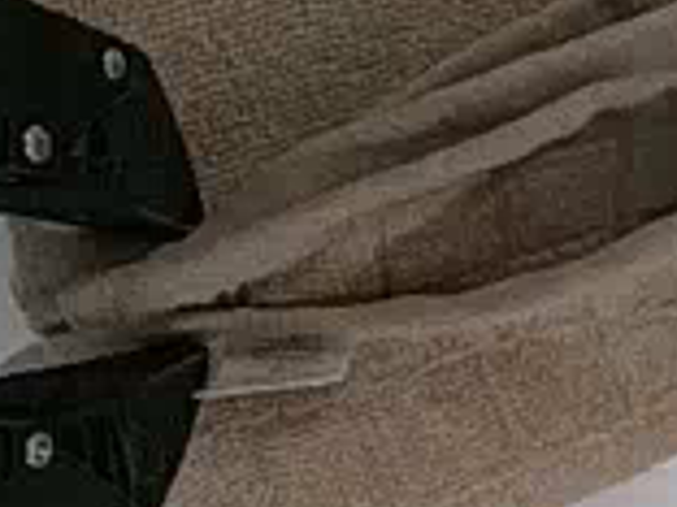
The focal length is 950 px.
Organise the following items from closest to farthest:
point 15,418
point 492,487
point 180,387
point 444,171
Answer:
point 15,418, point 180,387, point 444,171, point 492,487

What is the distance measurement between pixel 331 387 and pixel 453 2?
9.6cm

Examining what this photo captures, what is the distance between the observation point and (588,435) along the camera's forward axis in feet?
0.78

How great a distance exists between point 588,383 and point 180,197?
4.28 inches

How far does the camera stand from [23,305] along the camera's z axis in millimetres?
218

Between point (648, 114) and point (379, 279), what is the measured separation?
7.6 centimetres

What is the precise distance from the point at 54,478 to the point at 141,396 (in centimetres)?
2.2

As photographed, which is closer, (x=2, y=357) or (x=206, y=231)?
(x=206, y=231)

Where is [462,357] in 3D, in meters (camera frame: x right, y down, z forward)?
(0.030, 0.025, 0.222)

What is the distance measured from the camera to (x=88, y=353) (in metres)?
0.21

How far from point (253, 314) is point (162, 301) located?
2.0cm

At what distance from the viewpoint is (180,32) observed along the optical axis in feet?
0.72

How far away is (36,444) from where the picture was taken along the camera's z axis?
0.510ft

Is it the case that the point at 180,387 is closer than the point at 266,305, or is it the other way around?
the point at 180,387

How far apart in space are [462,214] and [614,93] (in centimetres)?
4.6

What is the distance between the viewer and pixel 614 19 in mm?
224

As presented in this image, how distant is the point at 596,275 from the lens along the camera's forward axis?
8.19 inches

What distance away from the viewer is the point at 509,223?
8.81 inches

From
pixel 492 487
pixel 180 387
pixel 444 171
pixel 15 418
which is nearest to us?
pixel 15 418

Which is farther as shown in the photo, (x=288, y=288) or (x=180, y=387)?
(x=288, y=288)

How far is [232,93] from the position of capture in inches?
8.80

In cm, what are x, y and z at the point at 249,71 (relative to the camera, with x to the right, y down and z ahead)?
(-1.9, -4.1, 22.3)

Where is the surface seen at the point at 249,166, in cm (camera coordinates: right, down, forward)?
(-1.9, -2.0, 22.5)
